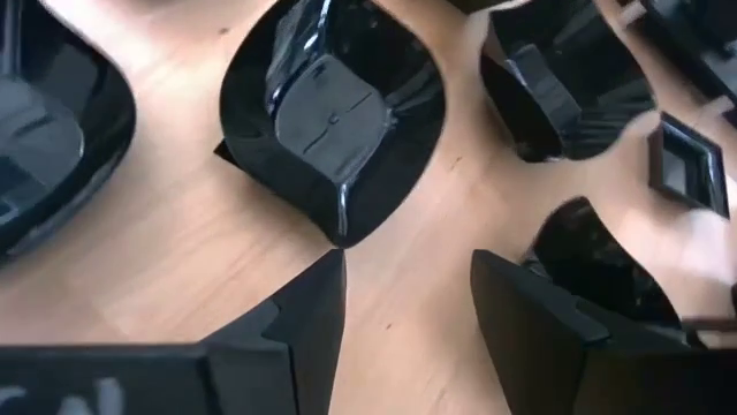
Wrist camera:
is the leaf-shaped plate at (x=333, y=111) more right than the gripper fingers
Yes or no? no
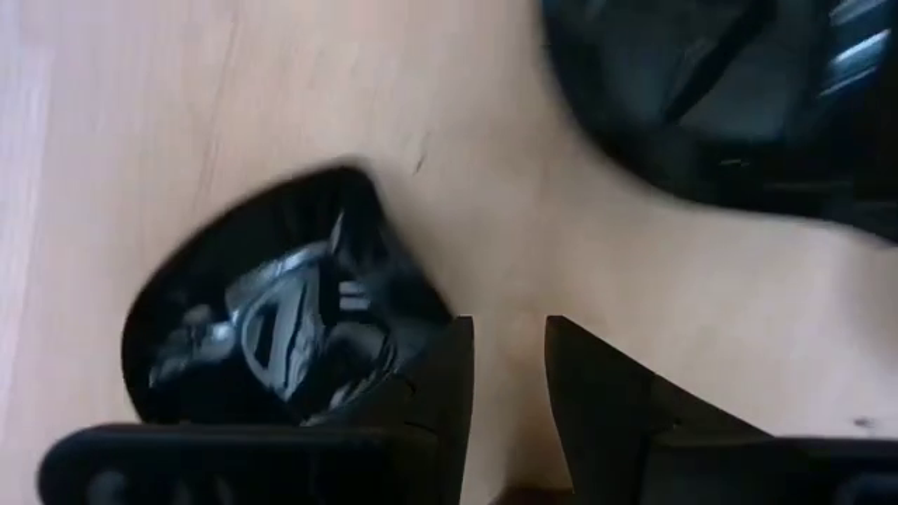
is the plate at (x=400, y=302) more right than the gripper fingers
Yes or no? no
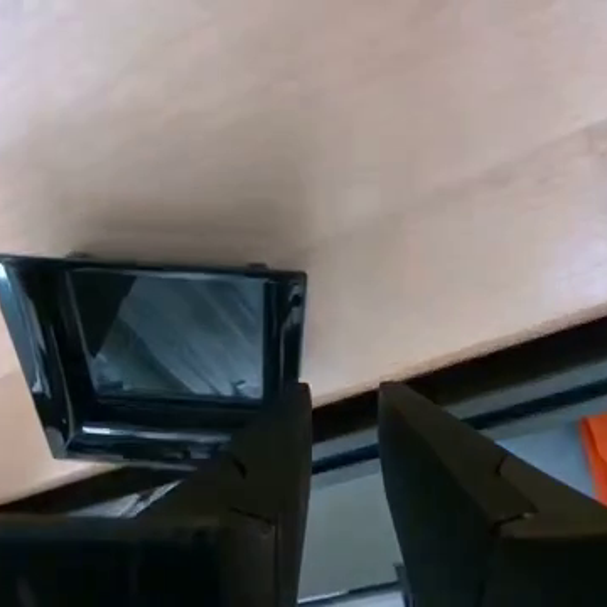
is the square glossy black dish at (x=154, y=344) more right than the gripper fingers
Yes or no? no
